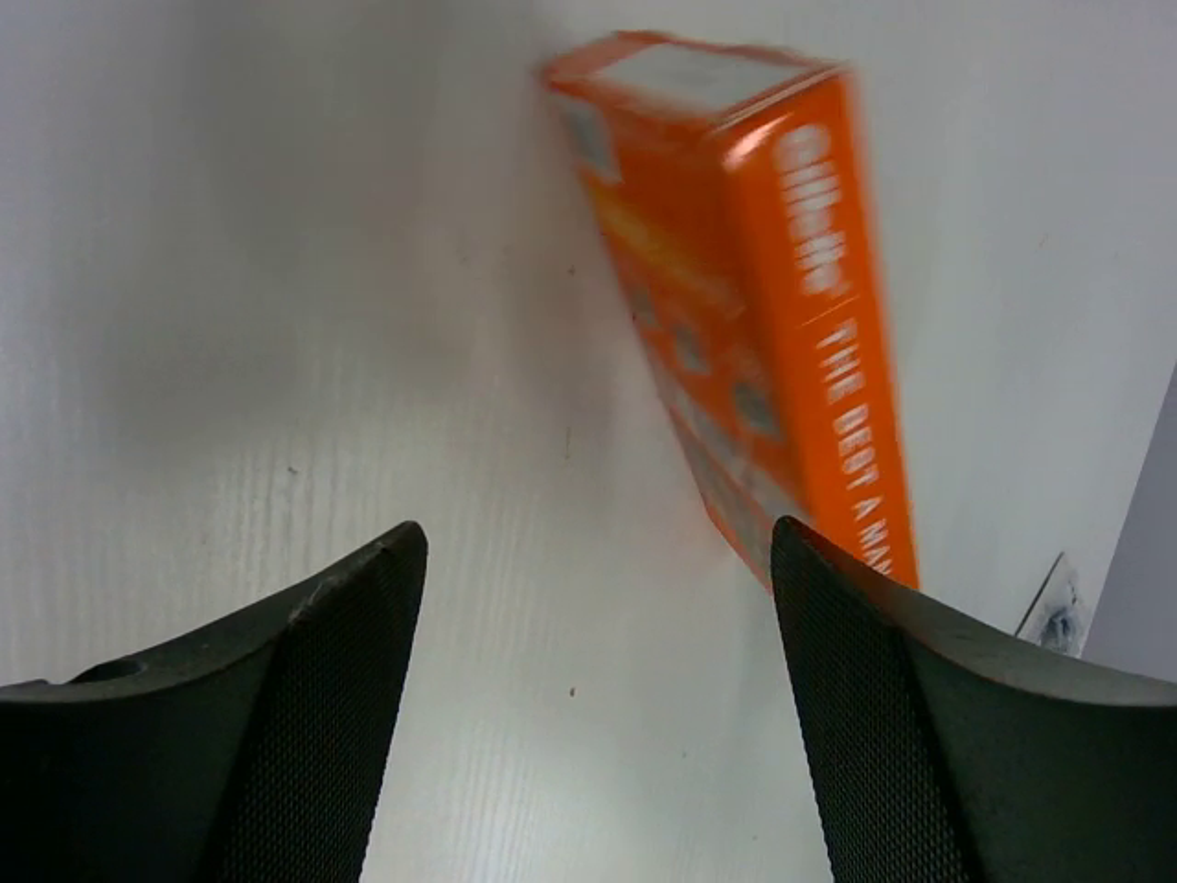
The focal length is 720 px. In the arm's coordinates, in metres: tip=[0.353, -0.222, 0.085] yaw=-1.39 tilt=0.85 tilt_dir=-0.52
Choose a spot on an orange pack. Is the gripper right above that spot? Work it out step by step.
Orange pack: pixel (718, 151)
Going straight down, the gripper lands at: (438, 454)
Offset right in the image ≈ 0.017 m
Offset up in the image ≈ 0.074 m
Image right, in the arm's axes = (cos(yaw), sin(yaw)) = (cos(-1.39), sin(-1.39)) = (0.180, -0.984)
Image up, in the arm's axes = (-sin(yaw), cos(yaw)) = (0.984, 0.180)
Move = offset right × image right + offset up × image up = 0.017 × (0.180, -0.984) + 0.074 × (0.984, 0.180) = (0.076, -0.003) m
New position = tip + move = (0.353, -0.222) + (0.076, -0.003) = (0.429, -0.225) m
Length of the move = √(0.076² + (-0.003)²) = 0.076 m
Lined up (within 0.02 m)? 0.076 ≥ 0.02, so no
